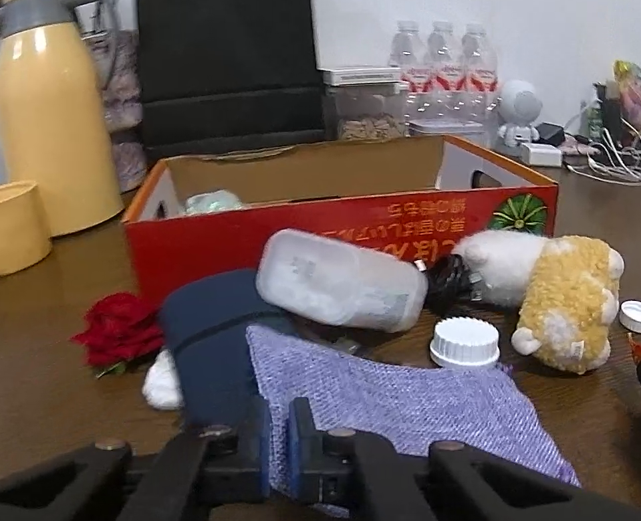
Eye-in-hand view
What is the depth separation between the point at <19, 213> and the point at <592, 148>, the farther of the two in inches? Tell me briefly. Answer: 15.5 inches, approximately.
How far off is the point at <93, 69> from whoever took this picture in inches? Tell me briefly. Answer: Close to 20.3 inches.
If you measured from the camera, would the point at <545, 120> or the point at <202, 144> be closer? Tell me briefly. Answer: Going with the point at <202, 144>.
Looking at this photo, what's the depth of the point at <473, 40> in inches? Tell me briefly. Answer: It's roughly 30.0 inches from the lens.
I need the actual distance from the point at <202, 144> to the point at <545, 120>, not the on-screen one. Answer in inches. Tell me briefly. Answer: They're about 24.9 inches apart.
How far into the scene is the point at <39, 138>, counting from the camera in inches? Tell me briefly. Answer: Maybe 18.9 inches.
